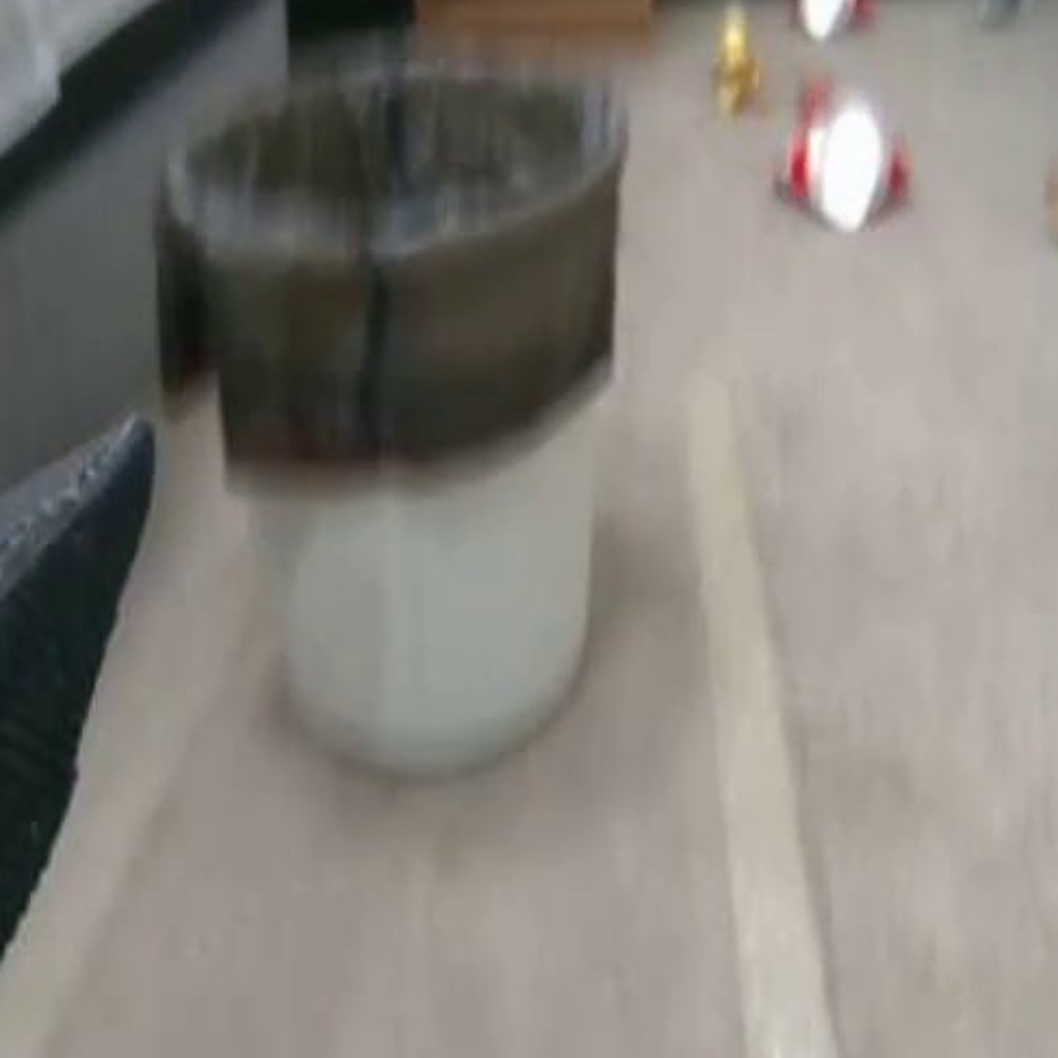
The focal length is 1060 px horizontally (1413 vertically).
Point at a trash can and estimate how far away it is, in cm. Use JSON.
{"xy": [386, 246], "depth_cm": 46.3}
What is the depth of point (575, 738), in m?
0.613
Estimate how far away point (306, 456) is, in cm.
50.4
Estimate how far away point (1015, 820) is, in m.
0.546
